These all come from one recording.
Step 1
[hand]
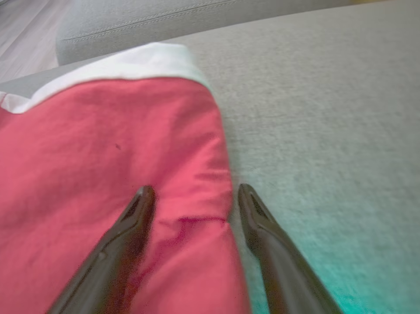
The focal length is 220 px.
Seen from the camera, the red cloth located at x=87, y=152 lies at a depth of 9.0 cm.
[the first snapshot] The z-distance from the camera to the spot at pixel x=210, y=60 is 17.6 cm.
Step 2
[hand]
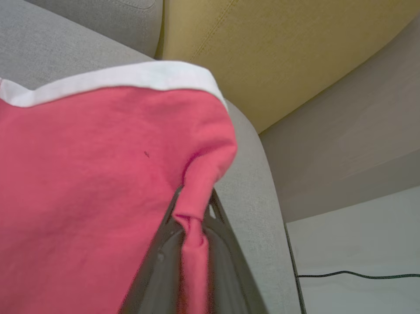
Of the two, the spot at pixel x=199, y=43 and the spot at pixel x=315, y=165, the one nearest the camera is the spot at pixel x=199, y=43.
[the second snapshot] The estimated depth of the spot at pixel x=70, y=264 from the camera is 12.5 cm.
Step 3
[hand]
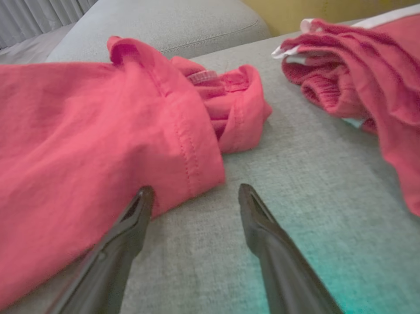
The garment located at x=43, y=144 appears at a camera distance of 10.8 cm.
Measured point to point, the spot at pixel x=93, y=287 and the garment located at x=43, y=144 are 8.9 cm apart.
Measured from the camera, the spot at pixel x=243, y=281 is 8.4 cm away.
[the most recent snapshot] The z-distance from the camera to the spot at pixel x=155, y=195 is 10.5 cm.
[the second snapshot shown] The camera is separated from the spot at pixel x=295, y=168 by 52.4 cm.
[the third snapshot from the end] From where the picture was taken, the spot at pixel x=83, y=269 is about 5.9 cm away.
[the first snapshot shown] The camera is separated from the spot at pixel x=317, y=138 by 11.4 cm.
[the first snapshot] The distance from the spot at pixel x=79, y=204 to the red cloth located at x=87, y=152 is 2.3 cm.
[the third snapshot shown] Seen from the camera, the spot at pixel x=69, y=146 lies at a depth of 10.3 cm.
